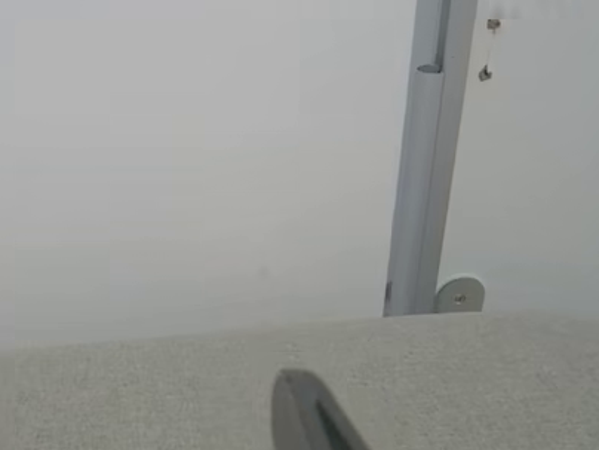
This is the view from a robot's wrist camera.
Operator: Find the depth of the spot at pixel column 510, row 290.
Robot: 29.5 inches
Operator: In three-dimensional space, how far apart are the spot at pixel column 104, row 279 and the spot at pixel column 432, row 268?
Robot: 11.4 inches
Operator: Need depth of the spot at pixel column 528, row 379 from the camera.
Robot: 16.6 inches
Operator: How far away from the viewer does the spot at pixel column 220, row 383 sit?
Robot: 15.3 inches
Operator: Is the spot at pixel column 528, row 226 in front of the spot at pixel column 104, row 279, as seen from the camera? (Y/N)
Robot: N
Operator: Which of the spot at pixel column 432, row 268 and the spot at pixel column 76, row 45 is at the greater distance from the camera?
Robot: The spot at pixel column 432, row 268
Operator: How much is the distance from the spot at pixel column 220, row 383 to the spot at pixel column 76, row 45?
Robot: 10.1 inches
